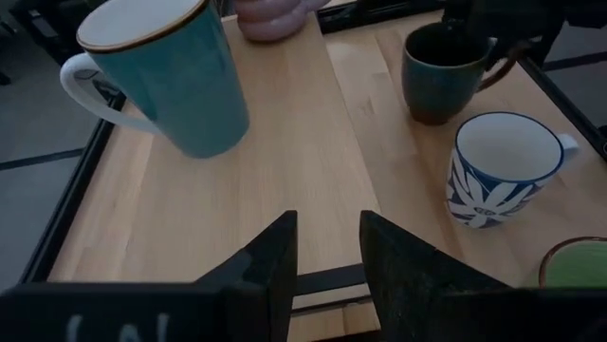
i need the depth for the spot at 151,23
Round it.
About 0.19 m.
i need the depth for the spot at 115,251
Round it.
About 0.41 m.
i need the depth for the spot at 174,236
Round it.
About 0.23 m.
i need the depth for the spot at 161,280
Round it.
About 0.20 m.
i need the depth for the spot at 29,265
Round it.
About 0.40 m.
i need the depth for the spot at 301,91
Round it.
About 0.31 m.
